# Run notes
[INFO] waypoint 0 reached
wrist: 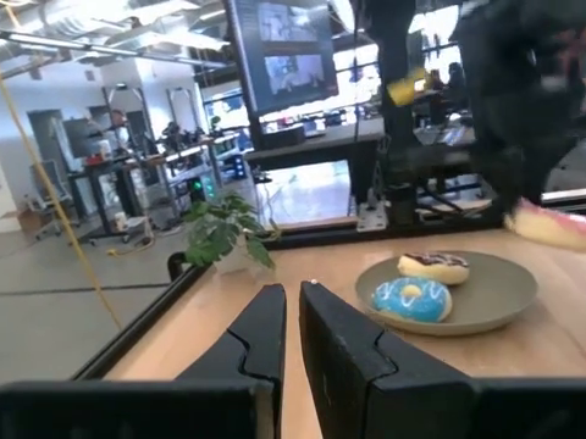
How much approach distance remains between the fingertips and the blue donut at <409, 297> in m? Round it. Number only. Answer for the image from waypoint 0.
0.29
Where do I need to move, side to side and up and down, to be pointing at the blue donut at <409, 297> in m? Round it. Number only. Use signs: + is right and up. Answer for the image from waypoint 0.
(+0.17, -0.17)
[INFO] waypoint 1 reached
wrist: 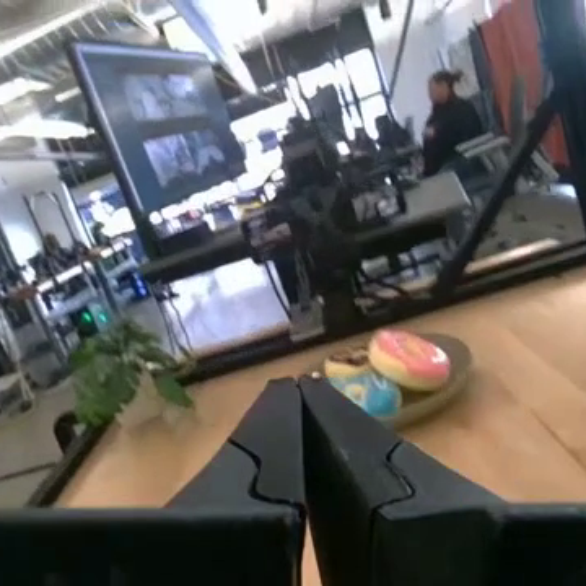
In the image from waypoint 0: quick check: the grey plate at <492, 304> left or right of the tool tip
right
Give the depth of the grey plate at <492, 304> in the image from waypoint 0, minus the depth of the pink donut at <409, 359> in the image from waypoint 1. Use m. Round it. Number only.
-0.08
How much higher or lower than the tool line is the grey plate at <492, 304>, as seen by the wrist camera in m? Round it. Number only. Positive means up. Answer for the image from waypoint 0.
-0.17
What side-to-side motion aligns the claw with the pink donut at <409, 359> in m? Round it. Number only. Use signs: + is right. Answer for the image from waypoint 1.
+0.15
